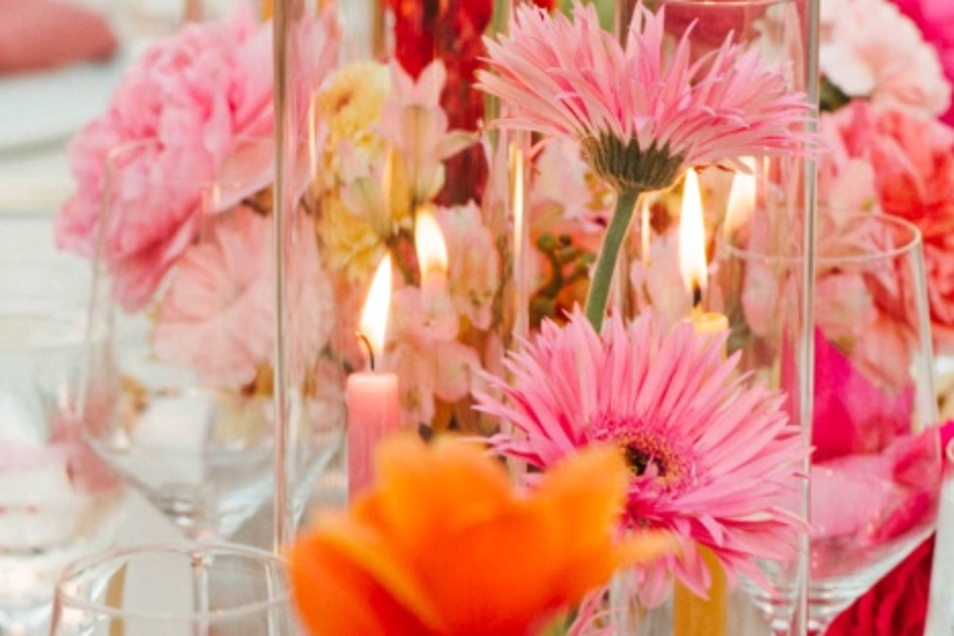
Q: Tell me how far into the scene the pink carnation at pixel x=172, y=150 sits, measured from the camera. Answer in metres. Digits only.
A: 2.54
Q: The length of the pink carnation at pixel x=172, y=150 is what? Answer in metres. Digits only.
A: 0.12
